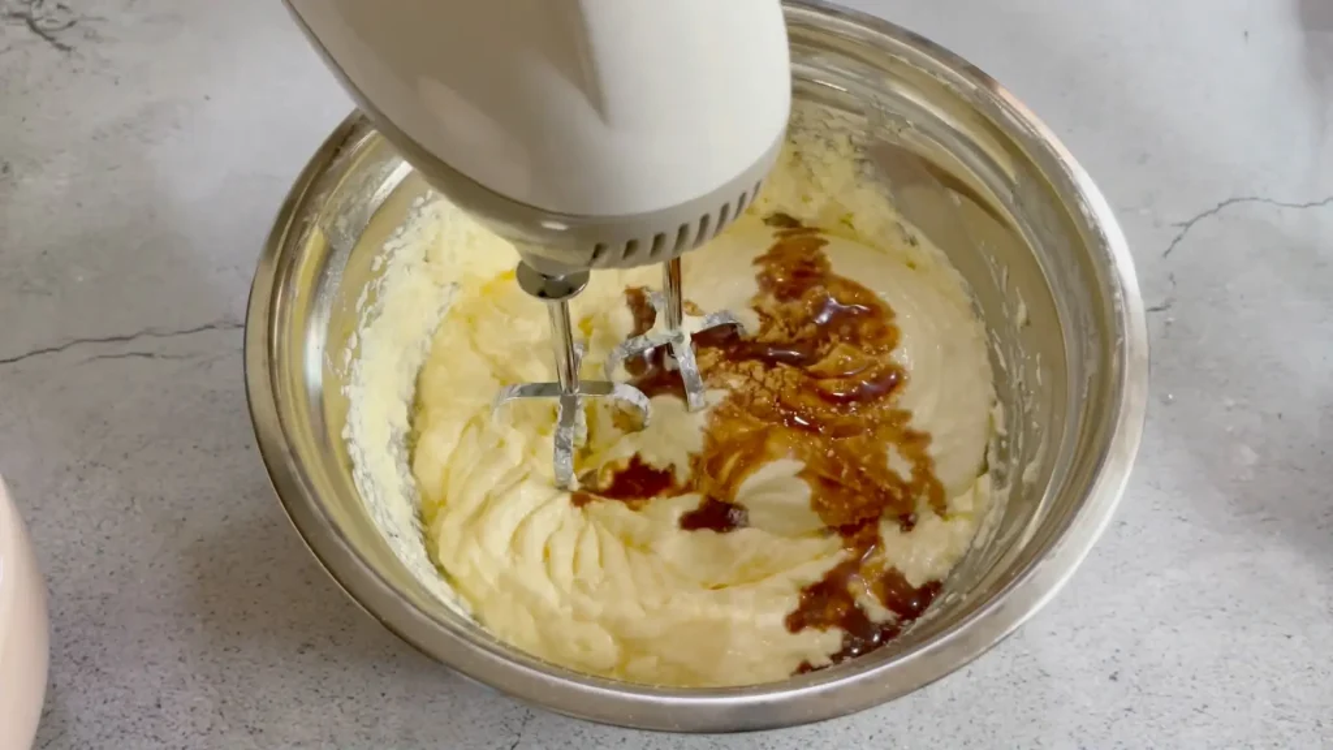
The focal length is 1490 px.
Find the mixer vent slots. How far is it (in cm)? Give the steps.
Position in the image: (681, 233)
Opposite edges: (594, 264), (763, 184)
Size in the image = √((763 − 594)² + (264 − 184)²) = 187 px
Actual size ≈ 4.7 cm
Distance = focal length × actual size / size in the image = 1490 × 4.7 / 187 = 37.4 cm
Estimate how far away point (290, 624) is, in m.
0.499
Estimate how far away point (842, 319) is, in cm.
54.0
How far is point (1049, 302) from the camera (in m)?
0.488
